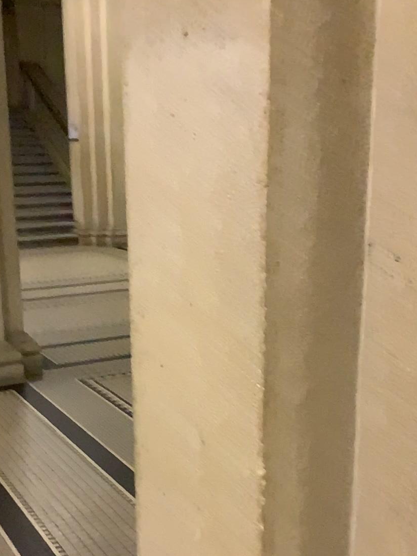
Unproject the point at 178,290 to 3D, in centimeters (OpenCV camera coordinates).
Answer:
(-6, 2, 149)

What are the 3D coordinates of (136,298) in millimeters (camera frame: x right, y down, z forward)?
(-150, 42, 1680)

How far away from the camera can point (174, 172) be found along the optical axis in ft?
4.81

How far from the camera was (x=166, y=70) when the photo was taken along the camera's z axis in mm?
1451

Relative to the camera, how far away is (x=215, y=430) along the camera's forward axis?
1398mm

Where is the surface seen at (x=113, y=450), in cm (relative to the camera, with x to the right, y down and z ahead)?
(-50, 91, 419)

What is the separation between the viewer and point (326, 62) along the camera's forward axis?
123 centimetres

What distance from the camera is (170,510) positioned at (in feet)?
5.30

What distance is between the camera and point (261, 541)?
1.32 meters

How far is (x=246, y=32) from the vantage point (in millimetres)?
1220

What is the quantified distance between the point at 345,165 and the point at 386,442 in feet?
1.46

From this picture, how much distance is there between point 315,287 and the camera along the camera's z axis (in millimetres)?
1281

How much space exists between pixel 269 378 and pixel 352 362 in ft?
0.54

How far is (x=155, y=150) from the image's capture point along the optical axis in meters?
1.53
